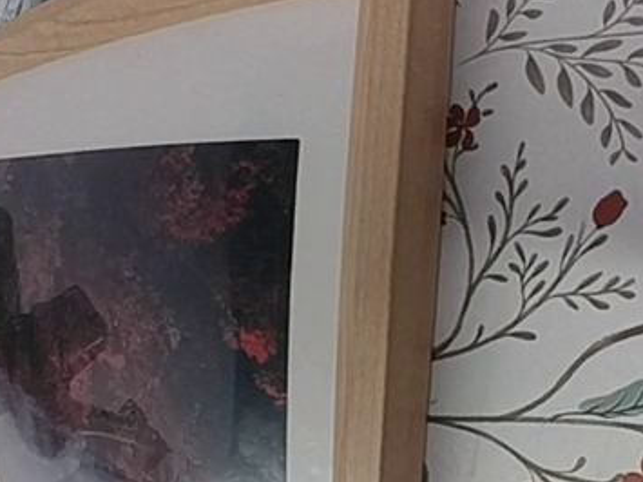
[request] how far away is point column 107, row 287 from the camera in this shot
Measure in metres.
[reply] 0.263 m
[request] Point column 317, row 113 is how far from the camera in metres?
[reply] 0.186 m
[request] How far off is point column 209, row 446 from whoever took this picture in metres?
[reply] 0.219 m
